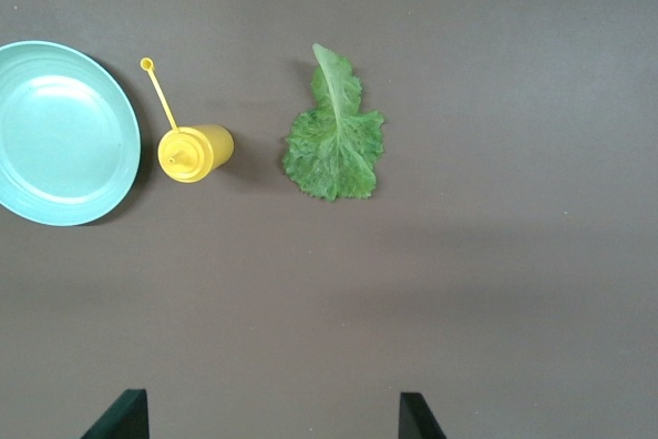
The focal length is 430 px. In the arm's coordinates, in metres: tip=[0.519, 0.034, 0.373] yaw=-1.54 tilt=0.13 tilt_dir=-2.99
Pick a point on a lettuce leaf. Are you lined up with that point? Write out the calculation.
Lettuce leaf: at (333, 141)
Going straight down, the gripper lands at: (289, 219)
Gap right in the image ≈ 0.052 m
Gap up in the image ≈ 0.093 m
Image right, in the arm's axes = (cos(yaw), sin(yaw)) = (cos(-1.54), sin(-1.54)) = (0.031, -1.000)
Image up, in the arm's axes = (-sin(yaw), cos(yaw)) = (1.000, 0.031)
Move = gap right · image right + gap up · image up = 0.052 · (0.031, -1.000) + 0.093 · (1.000, 0.031) = (0.095, -0.049) m
Target = tip + move = (0.519, 0.034) + (0.095, -0.049) = (0.614, -0.015) m
Distance to move = √(0.095² + (-0.049)²) = 0.107 m
Lined up (within 0.02 m)? 0.107 ≥ 0.02, so no
